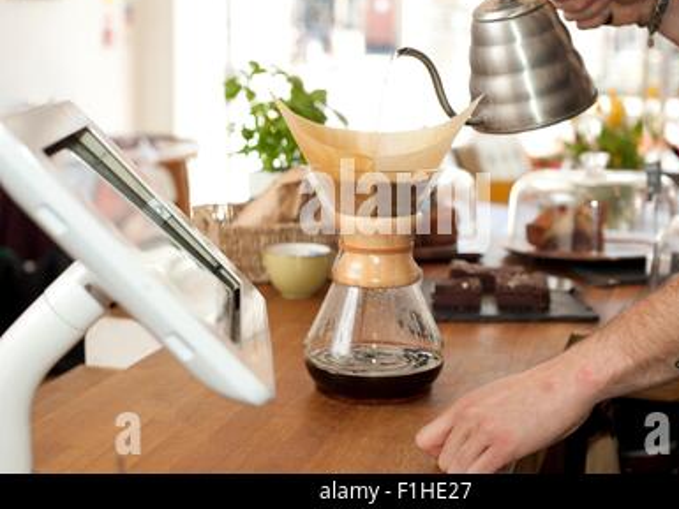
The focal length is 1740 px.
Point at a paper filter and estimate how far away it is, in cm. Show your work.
Location: (374, 145)
Opposite edges: (298, 145), (450, 145)
Apparent size = 450 - 298 = 152 px
Physical size: about 14.4 cm
Distance from the camera = focal length * physical size / apparent size = 1740 * 14.4 / 152 = 164.8 cm
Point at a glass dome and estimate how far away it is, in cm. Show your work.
Location: (586, 208)
Opposite edges: (510, 213), (674, 203)
Apparent size = sqrt((674 - 510)^2 + (213 - 203)^2) = 164 px
Physical size: about 23.1 cm
Distance from the camera = focal length * physical size / apparent size = 1740 * 23.1 / 164 = 245.1 cm
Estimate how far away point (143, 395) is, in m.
1.678
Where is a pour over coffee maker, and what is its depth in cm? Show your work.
Location: (374, 258)
Opposite edges: (374, 134), (374, 398)
Apparent size = 398 - 134 = 264 px
Physical size: about 25.2 cm
Distance from the camera = focal length * physical size / apparent size = 1740 * 25.2 / 264 = 166.1 cm
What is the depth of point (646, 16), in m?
2.021
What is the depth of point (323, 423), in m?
1.620
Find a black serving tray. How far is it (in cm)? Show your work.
Location: (492, 312)
Opposite edges: (432, 309), (589, 307)
Apparent size = sqrt((589 - 432)^2 + (309 - 307)^2) = 157 px
Physical size: about 18.2 cm
Distance from the camera = focal length * physical size / apparent size = 1740 * 18.2 / 157 = 201.7 cm
